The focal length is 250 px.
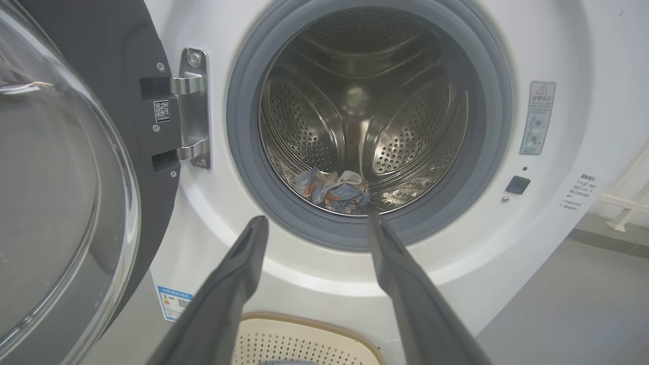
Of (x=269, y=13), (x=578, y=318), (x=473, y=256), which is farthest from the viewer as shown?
(x=578, y=318)

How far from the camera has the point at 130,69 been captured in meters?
0.18

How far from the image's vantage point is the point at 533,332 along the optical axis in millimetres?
619

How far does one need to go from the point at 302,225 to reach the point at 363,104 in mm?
352

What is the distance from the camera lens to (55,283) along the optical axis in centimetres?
17.7

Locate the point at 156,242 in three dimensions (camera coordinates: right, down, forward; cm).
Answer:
(-18.3, 7.1, 26.7)

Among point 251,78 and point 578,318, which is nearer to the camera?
point 251,78

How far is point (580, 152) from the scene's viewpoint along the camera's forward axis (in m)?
0.25

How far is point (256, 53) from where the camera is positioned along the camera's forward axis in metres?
0.24

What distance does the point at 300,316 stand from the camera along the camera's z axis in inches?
16.18

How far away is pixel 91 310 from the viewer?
0.16 meters

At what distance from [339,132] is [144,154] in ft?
1.50

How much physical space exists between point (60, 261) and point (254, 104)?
213 millimetres

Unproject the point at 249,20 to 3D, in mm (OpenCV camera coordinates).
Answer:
(-71, -148, 231)

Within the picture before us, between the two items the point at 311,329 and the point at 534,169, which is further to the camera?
the point at 311,329

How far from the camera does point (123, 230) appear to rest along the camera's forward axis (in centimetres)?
16.0

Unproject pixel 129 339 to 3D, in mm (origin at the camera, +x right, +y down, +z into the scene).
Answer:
(-358, 300, 437)

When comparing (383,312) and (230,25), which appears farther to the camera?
(383,312)

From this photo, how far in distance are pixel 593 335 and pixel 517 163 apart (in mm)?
781

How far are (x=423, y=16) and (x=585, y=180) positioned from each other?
25.4 centimetres

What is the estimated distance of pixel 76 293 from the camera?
0.18 metres

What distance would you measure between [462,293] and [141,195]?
0.42m

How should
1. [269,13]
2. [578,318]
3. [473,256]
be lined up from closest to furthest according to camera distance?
[269,13] < [473,256] < [578,318]
